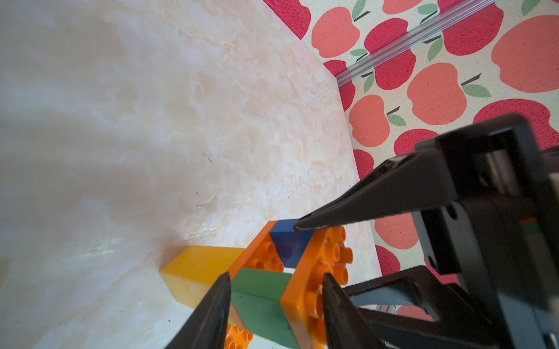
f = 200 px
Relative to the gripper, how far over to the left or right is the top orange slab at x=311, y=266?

Approximately 1.7 cm right.

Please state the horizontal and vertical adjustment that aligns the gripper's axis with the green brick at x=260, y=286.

Go 0.7 cm left and 0.2 cm down.

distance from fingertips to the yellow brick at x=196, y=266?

About 8.1 cm from the yellow brick at x=196, y=266.

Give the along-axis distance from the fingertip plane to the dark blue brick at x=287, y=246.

3.3 cm.

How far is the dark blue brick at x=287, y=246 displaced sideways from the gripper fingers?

I'd say 0.8 cm right.

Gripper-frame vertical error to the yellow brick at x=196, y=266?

Move the gripper 3.9 cm down.

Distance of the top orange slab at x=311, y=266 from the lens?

It's roughly 9.4 cm from the lens.

